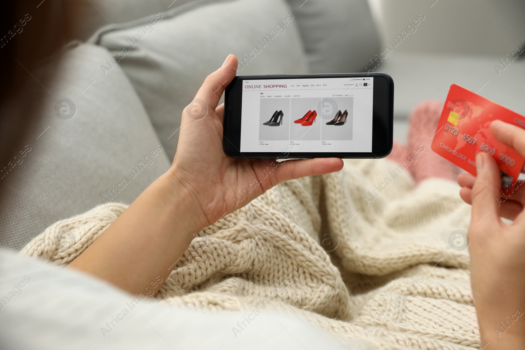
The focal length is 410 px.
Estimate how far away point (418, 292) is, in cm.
36.7
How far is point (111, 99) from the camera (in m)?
0.409
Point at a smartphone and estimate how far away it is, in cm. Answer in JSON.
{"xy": [309, 115], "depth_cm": 34.7}
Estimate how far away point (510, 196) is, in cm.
34.4
